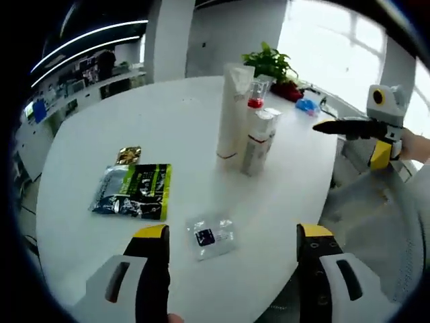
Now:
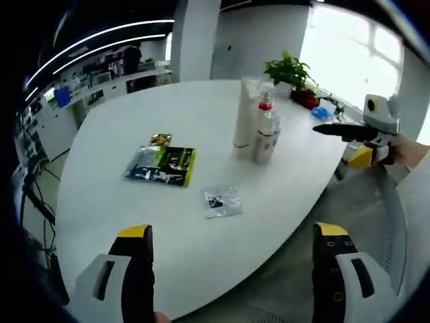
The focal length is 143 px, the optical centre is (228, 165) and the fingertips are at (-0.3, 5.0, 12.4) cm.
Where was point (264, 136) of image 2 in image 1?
[257, 142]
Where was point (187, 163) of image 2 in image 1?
[162, 186]
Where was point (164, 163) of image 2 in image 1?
[134, 188]
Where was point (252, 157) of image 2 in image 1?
[241, 168]
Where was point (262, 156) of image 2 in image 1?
[254, 166]
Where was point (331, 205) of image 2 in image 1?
[337, 217]
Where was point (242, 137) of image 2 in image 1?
[228, 145]
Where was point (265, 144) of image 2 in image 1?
[259, 152]
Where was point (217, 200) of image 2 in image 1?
[206, 234]
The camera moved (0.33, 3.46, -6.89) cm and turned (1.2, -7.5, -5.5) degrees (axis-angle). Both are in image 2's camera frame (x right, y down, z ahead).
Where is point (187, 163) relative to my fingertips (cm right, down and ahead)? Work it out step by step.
Match in image 1: (162, 186)
Lens distortion: small
Corrected for the turn = (162, 186) rotated by (-1.2, 7.5, 5.5) degrees = (182, 183)
Parallax in y = 183 − 163 = 20 px
Pixels from centre = 183 − 165 = 18 px
Depth = (focal length × move down − pixels from centre × move ahead) / parallax = (143 × 3.46 − 18 × (-6.89)) / 20 = (494.78 − (-124.02)) / 20 = 618.8 / 20 = 30.9 cm
Right of the camera ≈ -9.1 cm
Down from the camera ≈ -0.4 cm
From the fingertips = (right, down, depth) − fingertips = (-9.1, -0.4, 30.9) − (-0.3, 5.0, 12.4) = (-8.8, -5.4, 18.5) cm
Between the fingers? no
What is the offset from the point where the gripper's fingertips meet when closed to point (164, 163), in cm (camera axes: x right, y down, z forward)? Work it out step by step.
Match in image 1: (134, 188)
Lens distortion: too large to triangulate
Depth ≈ 29.5 cm
Right of the camera ≈ -14.2 cm
Down from the camera ≈ -0.6 cm
From the fingertips = (right, down, depth) − fingertips = (-14.2, -0.6, 29.5) − (-0.3, 5.0, 12.4) = (-13.9, -5.6, 17.1) cm
Between the fingers? no
